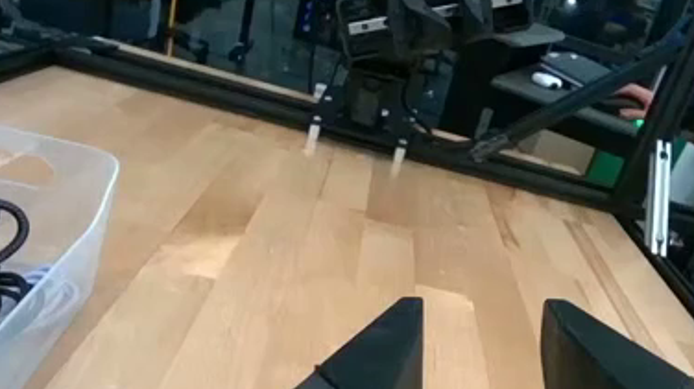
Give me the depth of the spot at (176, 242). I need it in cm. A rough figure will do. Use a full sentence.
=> In this image, the depth of the spot at (176, 242) is roughly 47 cm.
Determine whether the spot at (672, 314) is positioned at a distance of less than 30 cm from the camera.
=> No.
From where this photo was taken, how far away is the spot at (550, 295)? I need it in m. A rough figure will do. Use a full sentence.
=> The spot at (550, 295) lies at roughly 0.52 m from the camera.
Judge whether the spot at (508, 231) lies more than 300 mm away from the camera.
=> Yes.
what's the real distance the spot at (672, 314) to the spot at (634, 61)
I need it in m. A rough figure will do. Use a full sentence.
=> In the real scene, the spot at (672, 314) and the spot at (634, 61) are separated by 0.37 m, point to point.
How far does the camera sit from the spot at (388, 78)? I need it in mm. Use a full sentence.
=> The z-distance from the camera to the spot at (388, 78) is 749 mm.
